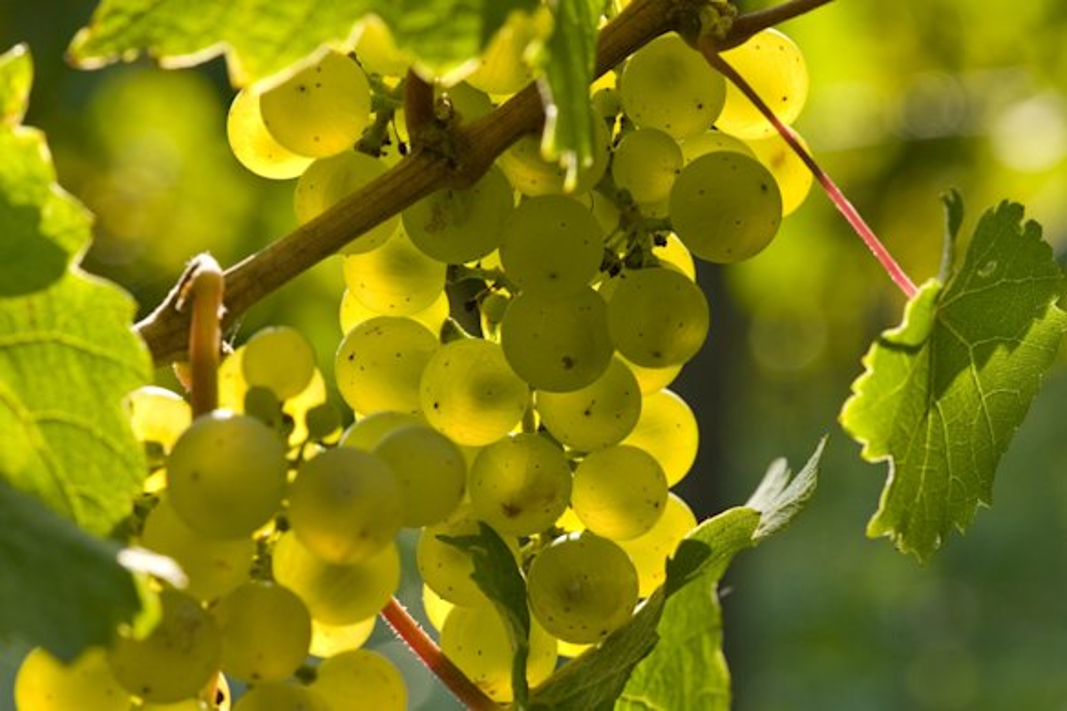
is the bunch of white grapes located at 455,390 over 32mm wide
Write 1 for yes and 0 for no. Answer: 1
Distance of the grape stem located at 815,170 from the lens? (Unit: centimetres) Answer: 36.8cm.
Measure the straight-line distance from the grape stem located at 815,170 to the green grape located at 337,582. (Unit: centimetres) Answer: 8.8cm.
